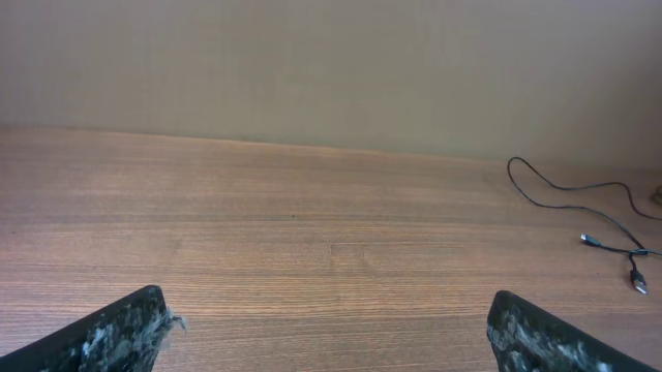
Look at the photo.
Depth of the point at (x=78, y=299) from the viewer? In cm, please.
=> I'd estimate 28.2 cm.
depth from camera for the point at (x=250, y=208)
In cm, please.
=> Around 43.0 cm.
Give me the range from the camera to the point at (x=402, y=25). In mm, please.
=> I'd estimate 553 mm.
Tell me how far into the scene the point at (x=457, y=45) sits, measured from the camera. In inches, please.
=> 22.9 in from the camera.
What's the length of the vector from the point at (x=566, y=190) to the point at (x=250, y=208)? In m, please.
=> It comes to 0.564 m.
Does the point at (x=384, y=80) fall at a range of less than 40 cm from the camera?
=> No
